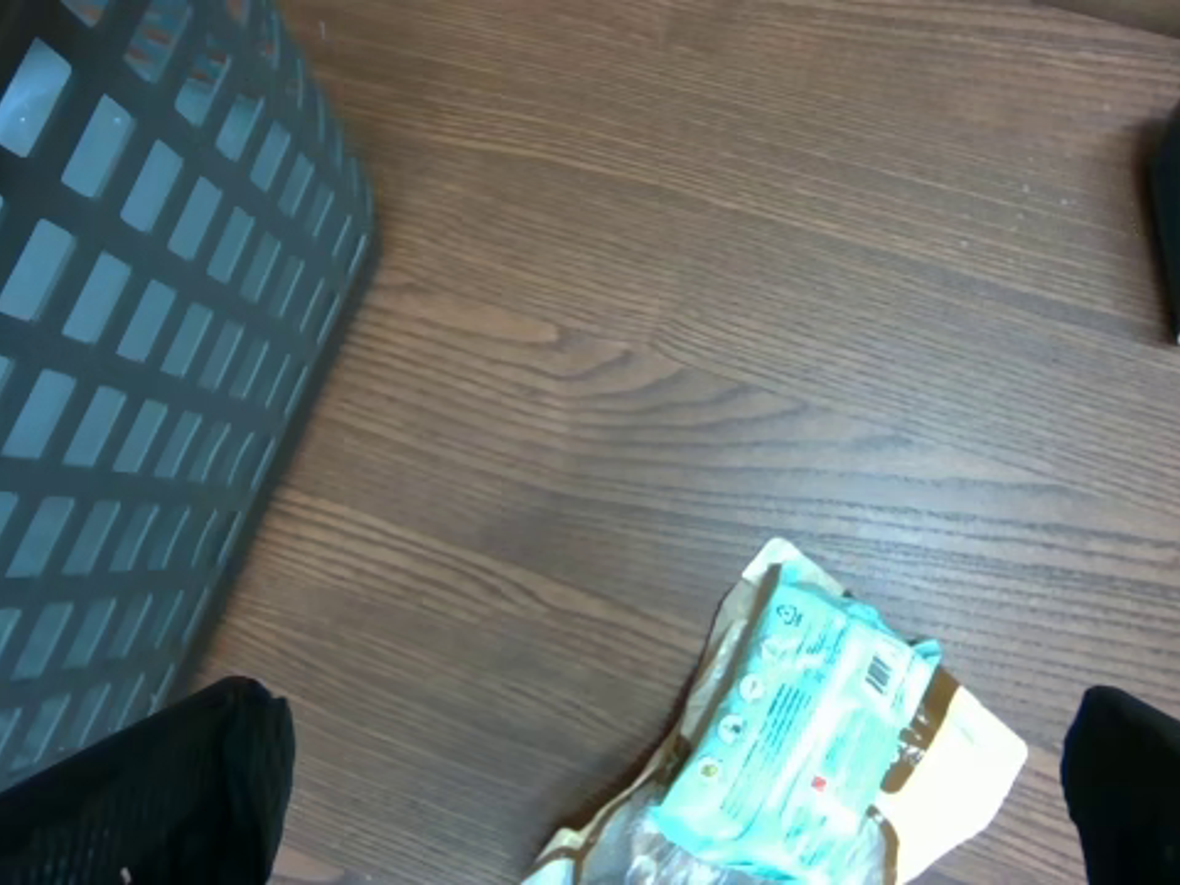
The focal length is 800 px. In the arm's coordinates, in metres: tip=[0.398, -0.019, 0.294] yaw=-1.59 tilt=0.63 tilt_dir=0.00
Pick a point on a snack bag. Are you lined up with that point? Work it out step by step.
Snack bag: pixel (837, 763)
Spot straight below the gripper: (669, 621)
Offset right in the image ≈ 0.071 m
Offset up in the image ≈ -0.057 m
Image right, in the arm's axes = (cos(yaw), sin(yaw)) = (cos(-1.59), sin(-1.59)) = (-0.019, -1.000)
Image up, in the arm's axes = (-sin(yaw), cos(yaw)) = (1.000, -0.019)
Move = offset right × image right + offset up × image up = 0.071 × (-0.019, -1.000) + (-0.057) × (1.000, -0.019) = (-0.058, -0.070) m
Goal = tip + move = (0.398, -0.019) + (-0.058, -0.070) = (0.340, -0.089) m
Distance to move = √((-0.058)² + (-0.070)²) = 0.091 m
Lined up (within 0.02 m)? 0.091 ≥ 0.02, so no
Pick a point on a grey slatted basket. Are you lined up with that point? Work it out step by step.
Grey slatted basket: pixel (126, 247)
Spot straight below the gripper: (669, 621)
Offset right in the image ≈ -0.159 m
Offset up in the image ≈ 0.113 m
Image right, in the arm's axes = (cos(yaw), sin(yaw)) = (cos(-1.59), sin(-1.59)) = (-0.019, -1.000)
Image up, in the arm's axes = (-sin(yaw), cos(yaw)) = (1.000, -0.019)
Move = offset right × image right + offset up × image up = -0.159 × (-0.019, -1.000) + 0.113 × (1.000, -0.019) = (0.116, 0.157) m
Goal = tip + move = (0.398, -0.019) + (0.116, 0.157) = (0.514, 0.138) m
Distance to move = √(0.116² + 0.157²) = 0.195 m
Lined up (within 0.02 m)? 0.195 ≥ 0.02, so no
